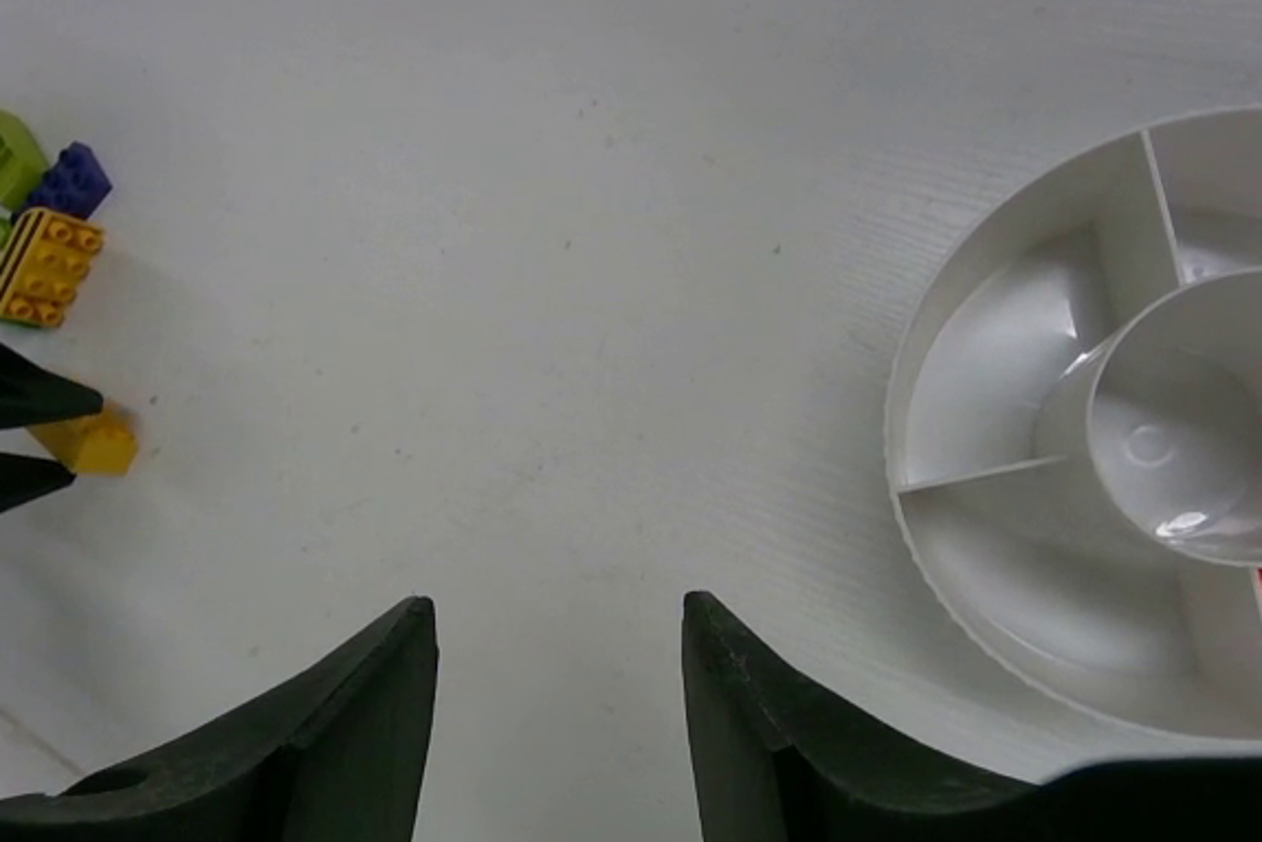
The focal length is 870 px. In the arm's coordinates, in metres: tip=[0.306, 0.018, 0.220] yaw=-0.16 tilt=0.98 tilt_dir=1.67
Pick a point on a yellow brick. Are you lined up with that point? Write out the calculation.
Yellow brick: at (49, 251)
Spot straight below the gripper: (763, 575)
Gap right in the picture: about -0.358 m
Gap up in the picture: about 0.169 m
Picture right, in the arm's axes = (cos(yaw), sin(yaw)) = (cos(-0.16), sin(-0.16)) = (0.987, -0.159)
Picture up, in the arm's axes = (-sin(yaw), cos(yaw)) = (0.159, 0.987)
Move = gap right * picture right + gap up * picture up = -0.358 * (0.987, -0.159) + 0.169 * (0.159, 0.987) = (-0.326, 0.224) m
New position = tip + move = (0.306, 0.018) + (-0.326, 0.224) = (-0.020, 0.242) m
Length of the move = sqrt((-0.326)^2 + 0.224^2) = 0.396 m
Lined up (within 0.02 m)? 0.396 >= 0.02, so no
